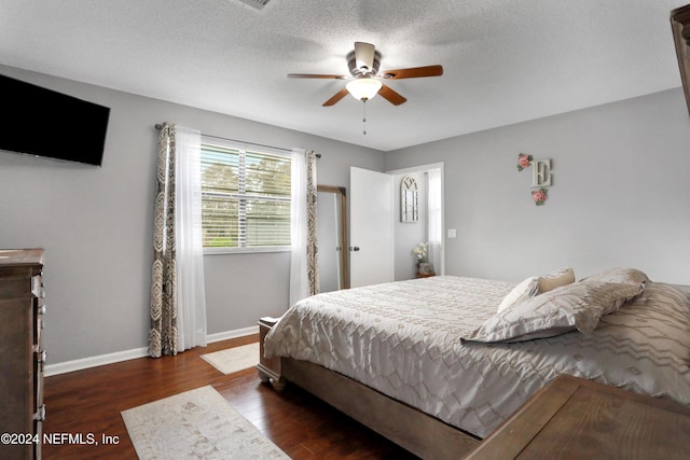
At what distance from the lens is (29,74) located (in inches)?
109

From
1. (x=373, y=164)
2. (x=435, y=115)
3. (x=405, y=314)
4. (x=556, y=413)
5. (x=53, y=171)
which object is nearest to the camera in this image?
(x=556, y=413)

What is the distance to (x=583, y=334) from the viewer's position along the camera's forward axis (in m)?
1.29

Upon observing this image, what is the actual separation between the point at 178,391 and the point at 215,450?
89cm

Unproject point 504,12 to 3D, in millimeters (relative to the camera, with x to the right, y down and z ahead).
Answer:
(949, -1300, 2049)

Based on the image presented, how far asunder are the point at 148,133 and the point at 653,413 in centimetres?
390

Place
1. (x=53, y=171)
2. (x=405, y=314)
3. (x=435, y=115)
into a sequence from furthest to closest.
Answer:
(x=435, y=115) > (x=53, y=171) > (x=405, y=314)

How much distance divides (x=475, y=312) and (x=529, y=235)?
2419mm

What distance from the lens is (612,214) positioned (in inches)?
135

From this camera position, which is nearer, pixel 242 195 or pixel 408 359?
pixel 408 359

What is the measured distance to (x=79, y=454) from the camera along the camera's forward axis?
6.00 feet

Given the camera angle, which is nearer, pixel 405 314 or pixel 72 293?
pixel 405 314

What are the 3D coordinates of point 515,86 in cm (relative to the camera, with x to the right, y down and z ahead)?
(154, -129, 309)

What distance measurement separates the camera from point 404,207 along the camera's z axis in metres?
5.84

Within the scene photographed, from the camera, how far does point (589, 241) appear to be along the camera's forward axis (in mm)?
3574

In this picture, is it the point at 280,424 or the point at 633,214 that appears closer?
the point at 280,424

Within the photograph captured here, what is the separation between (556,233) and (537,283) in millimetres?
2334

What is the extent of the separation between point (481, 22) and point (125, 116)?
3.10 metres

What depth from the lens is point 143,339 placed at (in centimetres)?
331

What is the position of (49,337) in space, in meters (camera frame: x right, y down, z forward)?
(-2.45, 0.89, 2.84)

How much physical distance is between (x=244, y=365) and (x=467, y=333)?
214 centimetres

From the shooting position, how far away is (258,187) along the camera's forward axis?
412 centimetres

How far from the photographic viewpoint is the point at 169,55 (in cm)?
255
